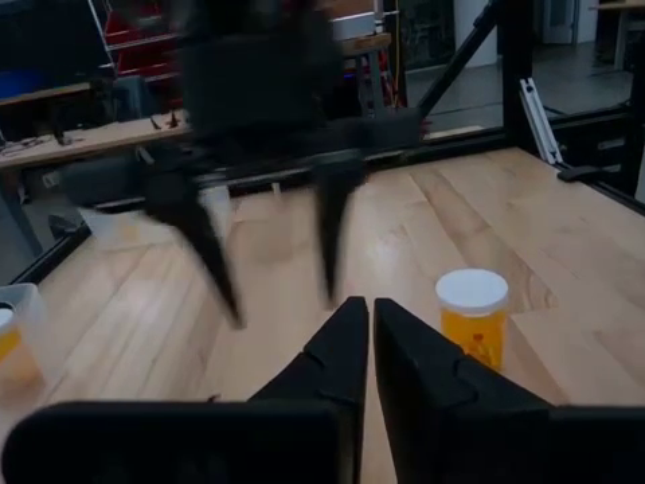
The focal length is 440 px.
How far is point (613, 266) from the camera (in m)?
0.389
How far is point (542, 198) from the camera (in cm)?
53.9
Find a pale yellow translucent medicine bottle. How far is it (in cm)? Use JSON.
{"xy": [472, 289], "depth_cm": 28.4}
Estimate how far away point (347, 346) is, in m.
0.077
